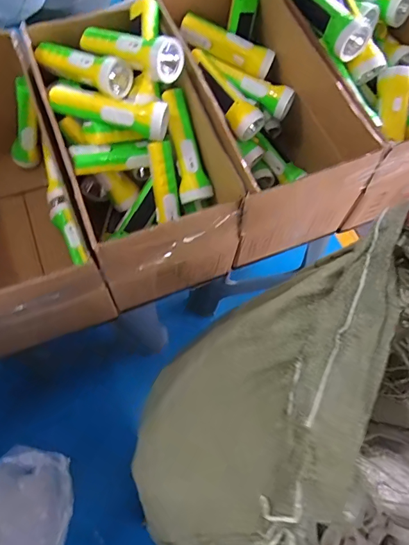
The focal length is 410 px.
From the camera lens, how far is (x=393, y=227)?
33.2 centimetres

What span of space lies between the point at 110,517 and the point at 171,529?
69.4cm

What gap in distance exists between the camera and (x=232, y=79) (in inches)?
26.47

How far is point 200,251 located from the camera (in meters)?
0.59

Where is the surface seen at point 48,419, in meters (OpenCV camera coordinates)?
(-0.387, 0.365, 1.014)

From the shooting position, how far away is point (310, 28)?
604 millimetres

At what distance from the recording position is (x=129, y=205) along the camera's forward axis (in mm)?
686

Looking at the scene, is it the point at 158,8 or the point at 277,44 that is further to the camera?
the point at 277,44

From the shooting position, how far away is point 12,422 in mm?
952

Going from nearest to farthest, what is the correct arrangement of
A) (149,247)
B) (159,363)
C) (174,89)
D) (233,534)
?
(233,534) → (149,247) → (174,89) → (159,363)

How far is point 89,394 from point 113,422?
4.39 inches

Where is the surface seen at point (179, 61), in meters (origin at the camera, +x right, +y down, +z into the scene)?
(-0.034, -0.288, 0.560)

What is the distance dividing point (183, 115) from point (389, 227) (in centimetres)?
37.7

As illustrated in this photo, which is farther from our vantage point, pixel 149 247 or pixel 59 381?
pixel 59 381

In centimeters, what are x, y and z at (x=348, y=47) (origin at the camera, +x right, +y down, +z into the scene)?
(20.8, -32.6, 59.1)

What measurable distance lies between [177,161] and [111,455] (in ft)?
2.76

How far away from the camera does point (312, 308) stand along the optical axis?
403 mm

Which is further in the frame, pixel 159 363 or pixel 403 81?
pixel 159 363

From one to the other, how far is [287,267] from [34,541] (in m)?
0.76

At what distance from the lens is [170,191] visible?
2.001 ft

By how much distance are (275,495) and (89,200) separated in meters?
0.54

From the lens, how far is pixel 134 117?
1.842 feet

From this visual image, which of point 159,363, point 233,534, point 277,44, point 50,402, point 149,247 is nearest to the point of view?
point 233,534
